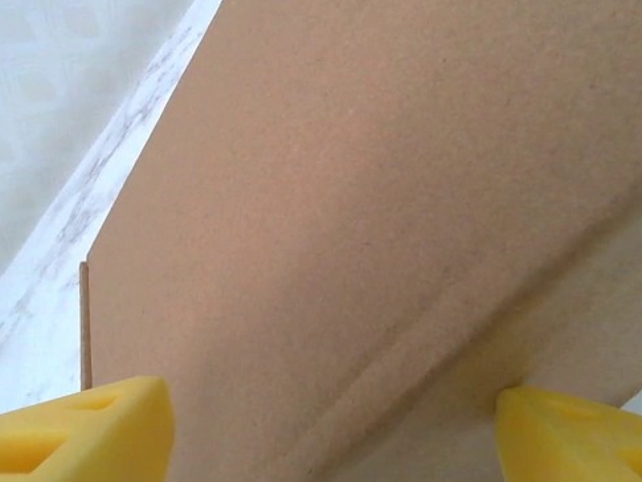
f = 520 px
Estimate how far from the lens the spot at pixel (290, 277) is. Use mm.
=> About 112 millimetres.
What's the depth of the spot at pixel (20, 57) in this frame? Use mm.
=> About 409 millimetres.
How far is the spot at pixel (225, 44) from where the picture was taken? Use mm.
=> About 175 millimetres.
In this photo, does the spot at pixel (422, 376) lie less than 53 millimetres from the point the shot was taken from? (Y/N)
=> N.
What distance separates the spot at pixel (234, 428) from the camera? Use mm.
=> About 114 millimetres.
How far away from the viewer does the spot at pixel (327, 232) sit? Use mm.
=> About 106 millimetres.
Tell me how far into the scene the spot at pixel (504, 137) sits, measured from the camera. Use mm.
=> About 79 millimetres.
